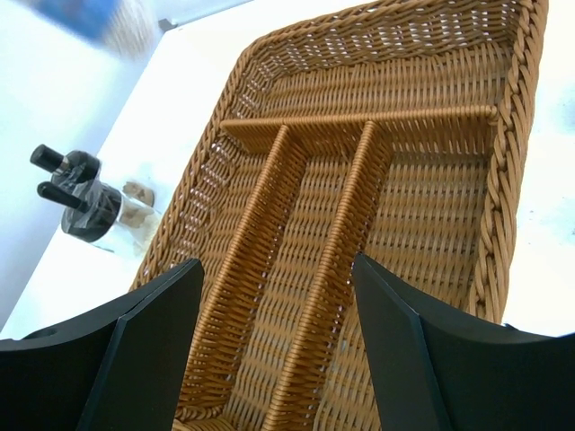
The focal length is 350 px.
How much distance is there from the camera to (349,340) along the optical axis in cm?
25.8

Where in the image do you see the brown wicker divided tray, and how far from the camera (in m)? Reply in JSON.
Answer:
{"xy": [512, 135], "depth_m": 0.206}

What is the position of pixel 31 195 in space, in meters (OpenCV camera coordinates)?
(-0.459, -0.042, 0.623)

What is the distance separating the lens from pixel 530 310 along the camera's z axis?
218 mm

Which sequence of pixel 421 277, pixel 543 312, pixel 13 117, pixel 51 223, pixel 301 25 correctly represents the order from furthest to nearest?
pixel 51 223
pixel 13 117
pixel 301 25
pixel 421 277
pixel 543 312

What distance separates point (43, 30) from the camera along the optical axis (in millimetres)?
612

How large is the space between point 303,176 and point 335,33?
149 millimetres

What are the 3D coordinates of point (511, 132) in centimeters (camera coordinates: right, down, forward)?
(13.3, -5.1, 20.8)

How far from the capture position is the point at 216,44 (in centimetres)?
58.6

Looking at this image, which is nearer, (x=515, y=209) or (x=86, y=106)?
(x=515, y=209)

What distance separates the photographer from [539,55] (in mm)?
220

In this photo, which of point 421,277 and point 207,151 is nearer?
point 421,277

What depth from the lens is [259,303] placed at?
313 millimetres

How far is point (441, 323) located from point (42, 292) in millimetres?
627

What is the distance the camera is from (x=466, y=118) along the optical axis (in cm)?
23.1

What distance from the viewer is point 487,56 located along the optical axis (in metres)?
0.295

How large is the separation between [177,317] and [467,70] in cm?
30.9
